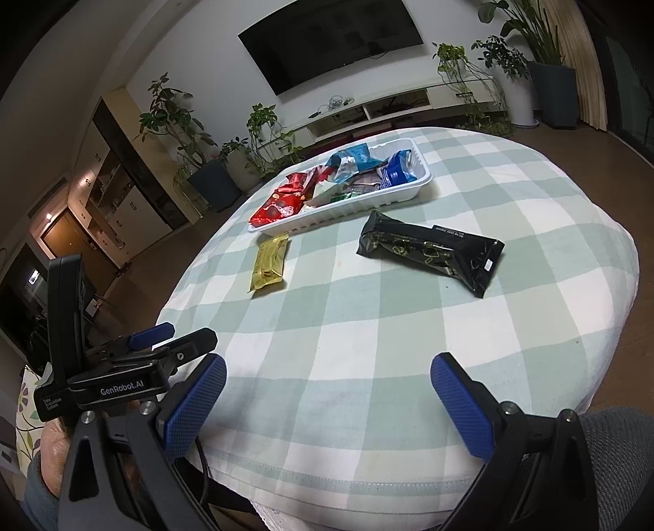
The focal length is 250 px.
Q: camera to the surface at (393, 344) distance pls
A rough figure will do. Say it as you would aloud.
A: Eighteen centimetres
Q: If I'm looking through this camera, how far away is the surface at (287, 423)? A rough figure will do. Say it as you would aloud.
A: Seventeen centimetres
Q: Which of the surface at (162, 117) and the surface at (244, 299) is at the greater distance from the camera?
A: The surface at (162, 117)
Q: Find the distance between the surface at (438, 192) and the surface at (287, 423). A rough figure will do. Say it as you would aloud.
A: Thirty centimetres
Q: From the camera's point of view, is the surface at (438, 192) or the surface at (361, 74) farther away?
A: The surface at (361, 74)
